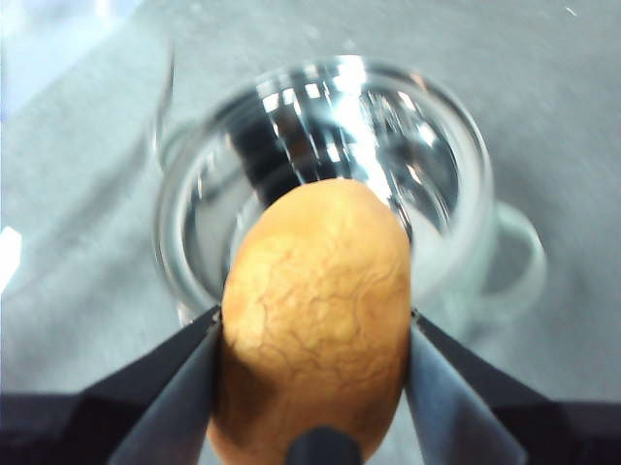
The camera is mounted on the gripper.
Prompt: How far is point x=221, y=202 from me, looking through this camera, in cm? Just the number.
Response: 36

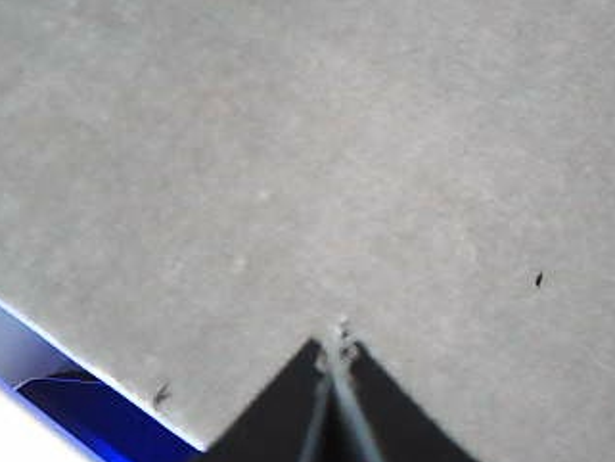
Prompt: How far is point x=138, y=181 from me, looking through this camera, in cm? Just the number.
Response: 39

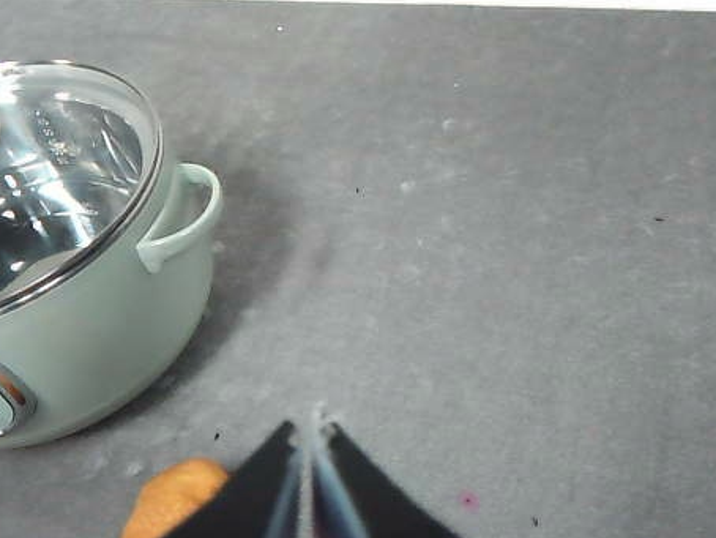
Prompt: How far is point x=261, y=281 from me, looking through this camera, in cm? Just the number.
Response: 53

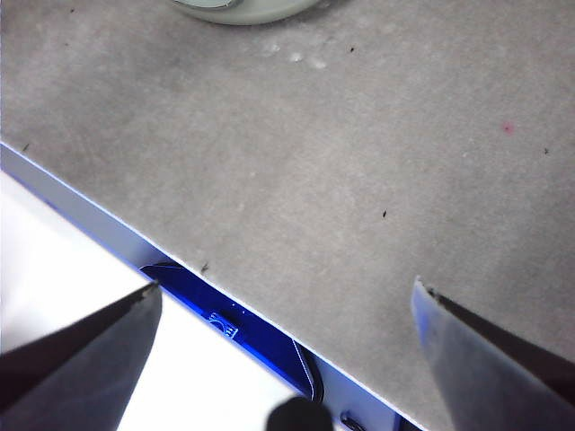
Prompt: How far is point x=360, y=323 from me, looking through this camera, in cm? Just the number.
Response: 33

